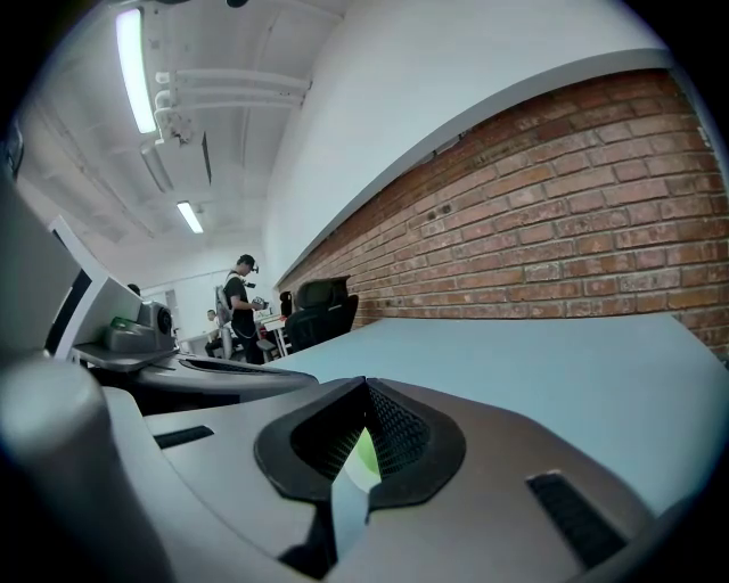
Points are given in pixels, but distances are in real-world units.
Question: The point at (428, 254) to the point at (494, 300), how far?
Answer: 31.5 cm

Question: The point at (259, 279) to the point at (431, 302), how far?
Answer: 416.4 cm

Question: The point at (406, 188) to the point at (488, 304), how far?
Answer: 59.4 cm

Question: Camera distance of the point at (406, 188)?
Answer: 69.6 cm

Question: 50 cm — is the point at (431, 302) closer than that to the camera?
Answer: no

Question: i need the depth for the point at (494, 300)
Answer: 50.8 cm

